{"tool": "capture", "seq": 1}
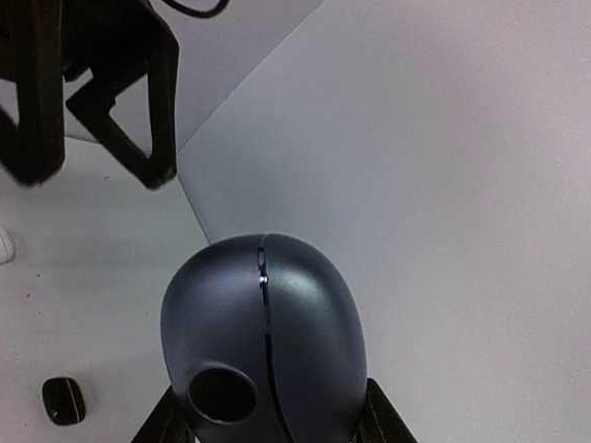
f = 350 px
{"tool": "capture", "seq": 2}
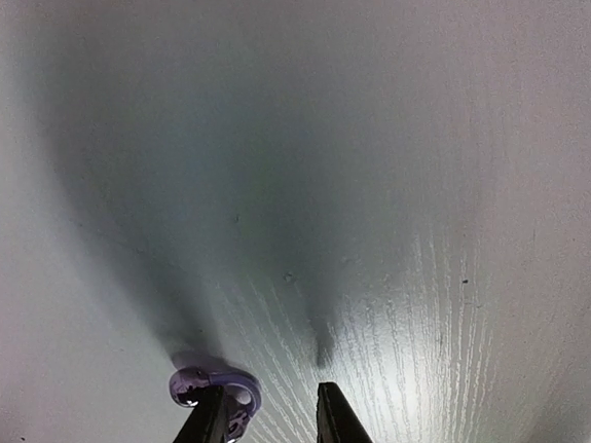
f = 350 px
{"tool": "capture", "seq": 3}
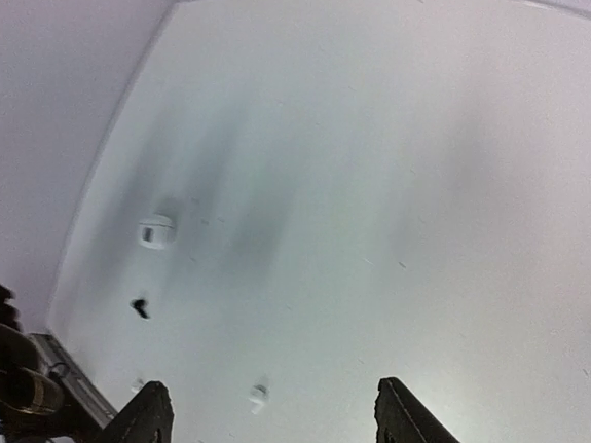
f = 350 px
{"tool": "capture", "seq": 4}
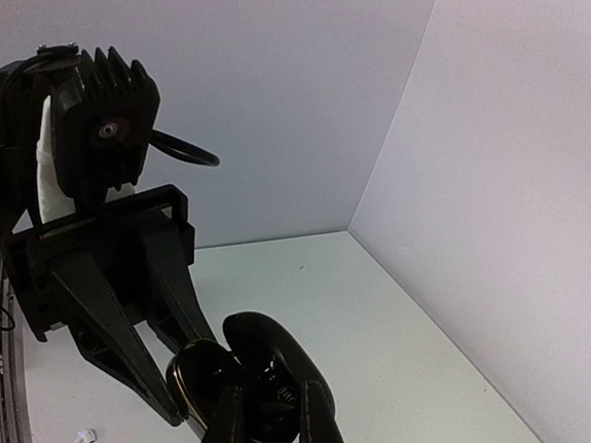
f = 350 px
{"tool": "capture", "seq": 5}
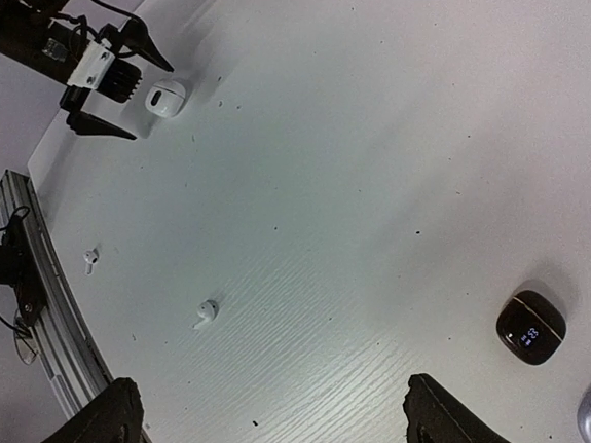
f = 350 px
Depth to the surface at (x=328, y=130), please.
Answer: 31.2 centimetres
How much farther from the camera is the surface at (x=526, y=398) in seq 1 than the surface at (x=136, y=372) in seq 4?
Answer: 29.6 centimetres
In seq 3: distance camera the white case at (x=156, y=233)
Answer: 43.9 centimetres
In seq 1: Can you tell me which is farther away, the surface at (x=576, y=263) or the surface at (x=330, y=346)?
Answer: the surface at (x=576, y=263)
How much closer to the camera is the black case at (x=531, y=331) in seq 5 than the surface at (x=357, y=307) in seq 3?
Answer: 12.6 centimetres
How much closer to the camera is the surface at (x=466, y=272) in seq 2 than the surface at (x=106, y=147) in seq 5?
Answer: 35.1 centimetres
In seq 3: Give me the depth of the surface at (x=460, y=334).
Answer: 28.4 centimetres
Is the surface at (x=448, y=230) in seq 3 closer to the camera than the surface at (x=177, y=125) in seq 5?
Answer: yes
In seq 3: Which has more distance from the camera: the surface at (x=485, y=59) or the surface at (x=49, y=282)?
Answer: the surface at (x=49, y=282)
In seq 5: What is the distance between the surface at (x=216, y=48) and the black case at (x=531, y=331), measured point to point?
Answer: 42.8 centimetres
